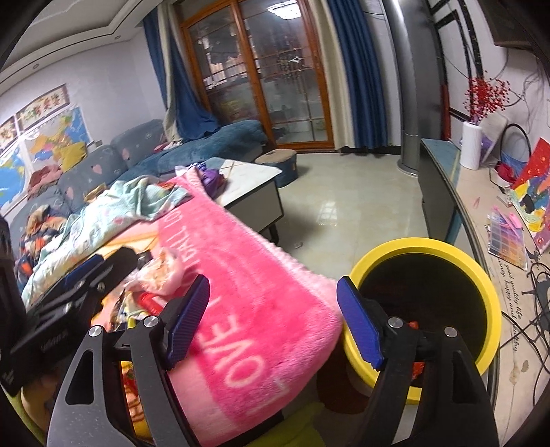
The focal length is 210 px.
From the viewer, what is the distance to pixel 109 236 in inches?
18.90

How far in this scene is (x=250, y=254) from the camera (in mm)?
318

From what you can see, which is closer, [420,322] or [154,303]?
[154,303]

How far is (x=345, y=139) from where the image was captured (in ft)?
6.088

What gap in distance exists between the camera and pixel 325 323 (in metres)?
0.204

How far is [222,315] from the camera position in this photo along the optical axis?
23.9 cm

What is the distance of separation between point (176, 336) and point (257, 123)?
244.6 cm

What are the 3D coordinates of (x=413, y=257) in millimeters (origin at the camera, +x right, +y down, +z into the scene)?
(245, 56, 307)

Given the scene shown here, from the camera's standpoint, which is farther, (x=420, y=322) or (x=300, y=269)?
(x=420, y=322)

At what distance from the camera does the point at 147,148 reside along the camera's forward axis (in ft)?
7.944

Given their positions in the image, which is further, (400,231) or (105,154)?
(105,154)

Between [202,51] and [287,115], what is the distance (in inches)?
59.42

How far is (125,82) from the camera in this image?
2114 mm

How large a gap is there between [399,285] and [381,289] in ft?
0.142

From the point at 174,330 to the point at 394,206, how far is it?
1398mm

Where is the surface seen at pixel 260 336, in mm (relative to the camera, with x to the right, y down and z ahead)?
(-14, 120, 206)

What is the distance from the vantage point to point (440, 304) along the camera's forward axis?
0.976 ft
